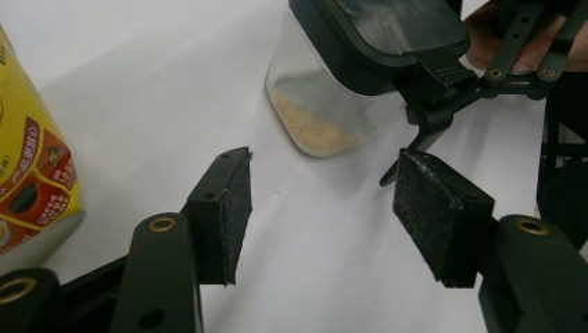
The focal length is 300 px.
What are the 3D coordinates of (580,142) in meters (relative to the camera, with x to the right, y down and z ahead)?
(1.222, -0.104, 1.276)

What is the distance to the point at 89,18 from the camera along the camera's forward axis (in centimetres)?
19.3

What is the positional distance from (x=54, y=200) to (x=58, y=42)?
0.112 metres

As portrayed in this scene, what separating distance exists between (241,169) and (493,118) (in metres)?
0.264

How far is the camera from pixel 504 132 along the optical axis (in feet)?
0.866

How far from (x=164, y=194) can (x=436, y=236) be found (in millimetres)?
132

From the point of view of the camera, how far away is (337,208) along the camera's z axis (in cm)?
18.4

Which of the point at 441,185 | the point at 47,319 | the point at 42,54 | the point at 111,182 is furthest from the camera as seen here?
the point at 42,54

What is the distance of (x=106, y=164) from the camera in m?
0.156

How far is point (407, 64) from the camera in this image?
123 mm

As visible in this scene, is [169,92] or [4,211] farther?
[169,92]

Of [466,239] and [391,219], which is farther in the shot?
[391,219]

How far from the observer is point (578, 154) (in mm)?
1170

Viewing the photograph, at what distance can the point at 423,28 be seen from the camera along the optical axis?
0.136 metres

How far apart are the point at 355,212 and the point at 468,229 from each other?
0.119 m

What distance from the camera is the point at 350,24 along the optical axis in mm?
124

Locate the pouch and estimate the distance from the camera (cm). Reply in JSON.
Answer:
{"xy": [31, 181], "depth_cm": 11.2}

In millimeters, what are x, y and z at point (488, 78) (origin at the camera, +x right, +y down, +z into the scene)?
(104, -47, 159)
